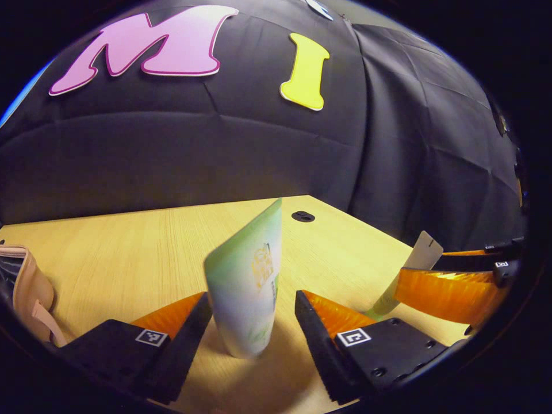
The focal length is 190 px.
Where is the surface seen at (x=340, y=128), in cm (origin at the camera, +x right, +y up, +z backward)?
(21.3, 28.2, -51.5)

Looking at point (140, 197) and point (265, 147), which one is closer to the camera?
point (140, 197)

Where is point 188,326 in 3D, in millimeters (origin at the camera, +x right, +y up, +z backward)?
(-48, -79, -76)

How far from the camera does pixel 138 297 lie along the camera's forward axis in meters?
0.154

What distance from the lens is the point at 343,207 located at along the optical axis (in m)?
0.705

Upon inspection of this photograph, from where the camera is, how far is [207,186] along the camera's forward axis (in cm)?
38.8

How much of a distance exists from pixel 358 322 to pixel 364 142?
2.301ft

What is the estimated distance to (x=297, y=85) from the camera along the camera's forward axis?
0.368 m

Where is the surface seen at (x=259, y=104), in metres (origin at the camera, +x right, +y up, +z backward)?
(-0.030, 0.263, -0.357)

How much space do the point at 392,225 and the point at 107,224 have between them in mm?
862

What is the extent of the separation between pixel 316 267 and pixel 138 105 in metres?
0.460

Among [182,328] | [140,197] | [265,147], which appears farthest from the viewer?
[265,147]

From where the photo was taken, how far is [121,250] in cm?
21.9

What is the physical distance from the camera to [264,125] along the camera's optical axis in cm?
38.9

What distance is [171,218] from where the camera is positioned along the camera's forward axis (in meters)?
0.347

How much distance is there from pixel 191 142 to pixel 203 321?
34.4cm

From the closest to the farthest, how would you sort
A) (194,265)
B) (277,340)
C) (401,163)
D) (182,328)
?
(182,328)
(277,340)
(194,265)
(401,163)

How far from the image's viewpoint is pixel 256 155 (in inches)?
16.51

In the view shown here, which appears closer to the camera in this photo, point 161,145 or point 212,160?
point 161,145

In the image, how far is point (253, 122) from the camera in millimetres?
371

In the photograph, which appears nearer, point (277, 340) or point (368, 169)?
point (277, 340)

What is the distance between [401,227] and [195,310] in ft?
2.312

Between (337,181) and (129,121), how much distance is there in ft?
2.051
